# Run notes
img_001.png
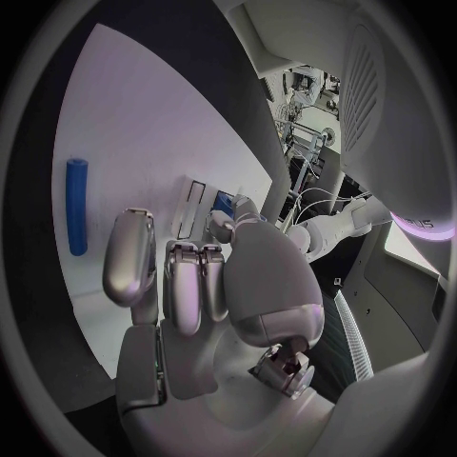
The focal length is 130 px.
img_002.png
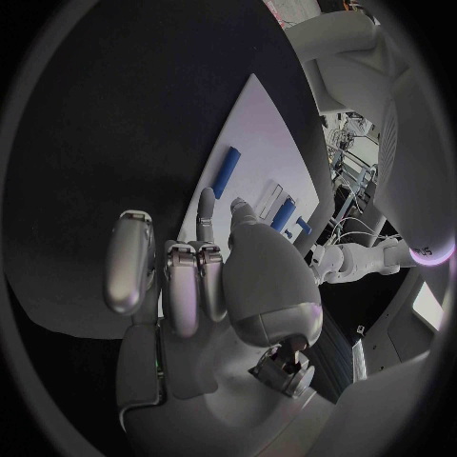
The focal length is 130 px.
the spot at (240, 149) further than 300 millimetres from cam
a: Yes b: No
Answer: b
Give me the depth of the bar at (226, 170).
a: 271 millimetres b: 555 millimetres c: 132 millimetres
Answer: c
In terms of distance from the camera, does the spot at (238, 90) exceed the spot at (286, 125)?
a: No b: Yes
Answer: a
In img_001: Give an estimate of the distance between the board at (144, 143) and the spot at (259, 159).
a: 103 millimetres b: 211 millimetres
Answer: b
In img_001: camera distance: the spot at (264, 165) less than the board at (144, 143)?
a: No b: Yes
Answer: a
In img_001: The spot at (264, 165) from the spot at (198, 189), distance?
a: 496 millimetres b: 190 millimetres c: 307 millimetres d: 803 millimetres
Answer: b
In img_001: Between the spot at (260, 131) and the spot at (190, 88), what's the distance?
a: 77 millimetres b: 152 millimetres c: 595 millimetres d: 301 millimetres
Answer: b
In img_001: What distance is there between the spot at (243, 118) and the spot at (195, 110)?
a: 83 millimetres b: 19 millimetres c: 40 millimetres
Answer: a
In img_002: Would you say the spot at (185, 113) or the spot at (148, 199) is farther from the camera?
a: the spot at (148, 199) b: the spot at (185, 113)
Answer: a
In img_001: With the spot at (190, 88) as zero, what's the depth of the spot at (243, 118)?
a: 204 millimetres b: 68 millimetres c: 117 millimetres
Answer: b
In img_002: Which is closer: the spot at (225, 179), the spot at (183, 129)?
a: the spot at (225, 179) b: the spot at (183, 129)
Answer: b
